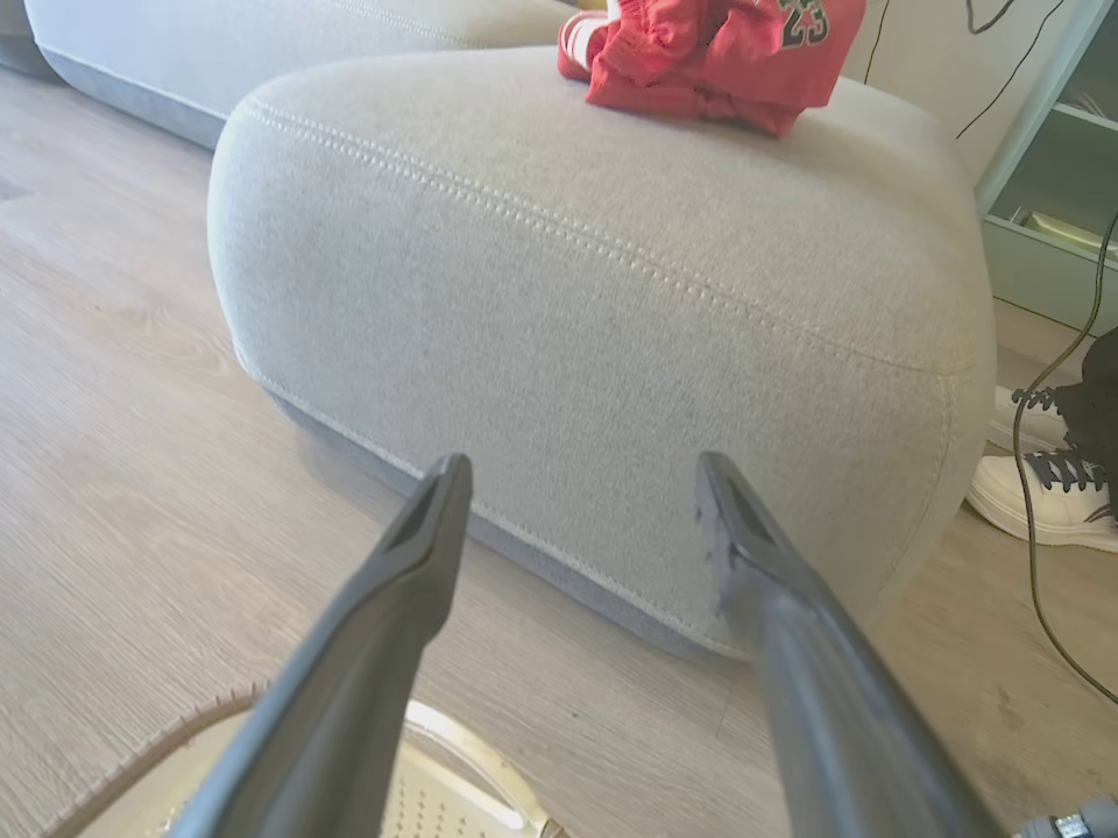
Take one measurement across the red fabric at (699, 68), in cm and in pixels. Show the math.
Real size ≈ 20.7 cm
Edges: (559, 68), (841, 68)
Size in pixels = 841 - 559 = 282 px
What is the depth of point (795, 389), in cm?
28.5
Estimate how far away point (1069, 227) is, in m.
1.342
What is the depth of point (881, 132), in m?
0.576
